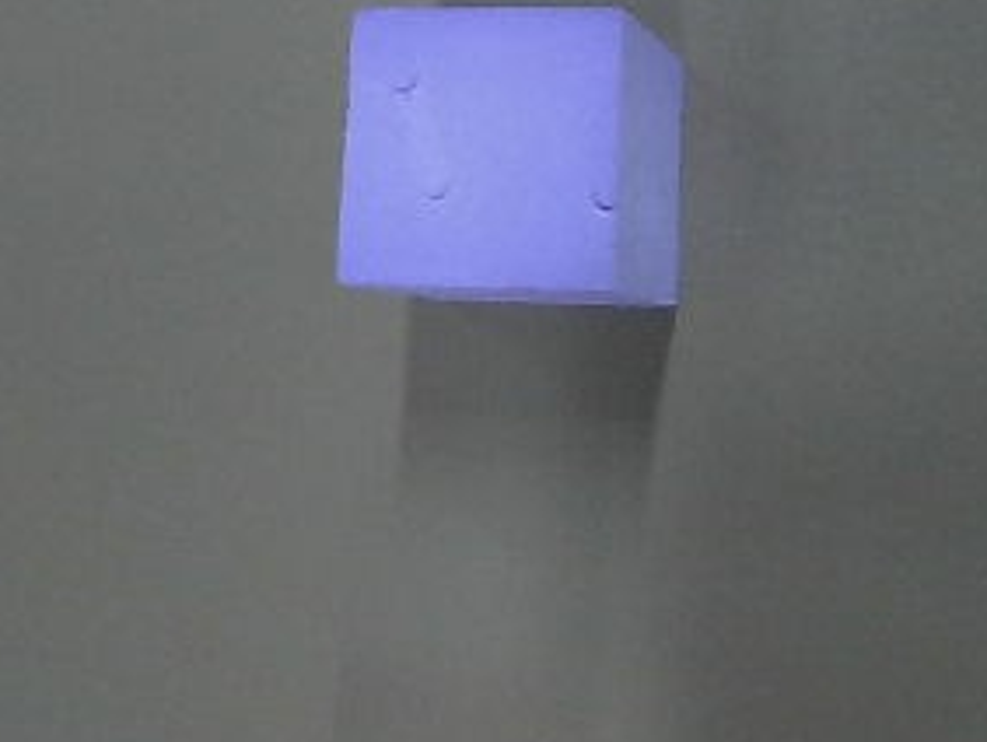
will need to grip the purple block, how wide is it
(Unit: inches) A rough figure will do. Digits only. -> 3
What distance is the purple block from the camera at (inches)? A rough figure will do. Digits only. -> 13
